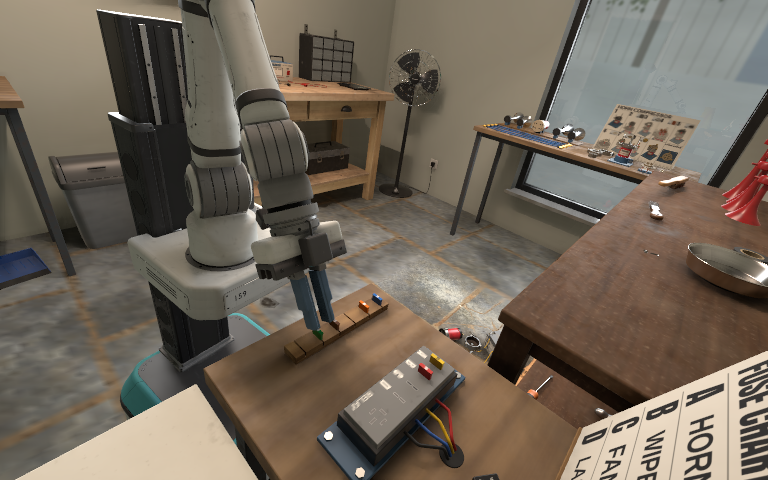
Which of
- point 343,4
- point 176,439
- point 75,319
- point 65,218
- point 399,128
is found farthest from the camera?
point 399,128

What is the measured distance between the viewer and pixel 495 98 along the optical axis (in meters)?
2.681

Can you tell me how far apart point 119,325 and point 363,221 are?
1.613m

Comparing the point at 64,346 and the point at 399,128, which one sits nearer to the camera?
the point at 64,346

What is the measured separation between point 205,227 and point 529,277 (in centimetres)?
209.1

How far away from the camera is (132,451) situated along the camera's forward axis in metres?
0.361

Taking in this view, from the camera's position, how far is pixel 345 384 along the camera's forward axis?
44.4 centimetres

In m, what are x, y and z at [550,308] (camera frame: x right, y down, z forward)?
(0.246, 0.101, 0.513)

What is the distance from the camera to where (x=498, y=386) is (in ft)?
1.561

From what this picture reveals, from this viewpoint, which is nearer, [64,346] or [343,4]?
[64,346]

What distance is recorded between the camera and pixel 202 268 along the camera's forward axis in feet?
2.435

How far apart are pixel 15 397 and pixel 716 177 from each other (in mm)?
3408

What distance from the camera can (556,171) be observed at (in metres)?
4.168

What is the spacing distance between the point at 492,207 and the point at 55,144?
2.896 meters

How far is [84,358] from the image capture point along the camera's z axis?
1.329m

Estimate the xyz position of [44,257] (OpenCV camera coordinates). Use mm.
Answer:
(-1753, 90, 1793)

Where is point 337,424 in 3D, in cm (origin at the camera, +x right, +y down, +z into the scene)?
(-5.2, 20.5, 38.6)

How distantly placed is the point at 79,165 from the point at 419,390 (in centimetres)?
211.3

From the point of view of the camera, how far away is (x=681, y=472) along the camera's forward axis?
0.843ft

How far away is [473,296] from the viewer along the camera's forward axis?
2035 millimetres

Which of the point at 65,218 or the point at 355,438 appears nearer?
the point at 355,438

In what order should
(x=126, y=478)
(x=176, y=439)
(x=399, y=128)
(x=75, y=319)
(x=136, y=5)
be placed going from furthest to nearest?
1. (x=399, y=128)
2. (x=136, y=5)
3. (x=75, y=319)
4. (x=176, y=439)
5. (x=126, y=478)

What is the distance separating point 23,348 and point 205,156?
4.491 feet
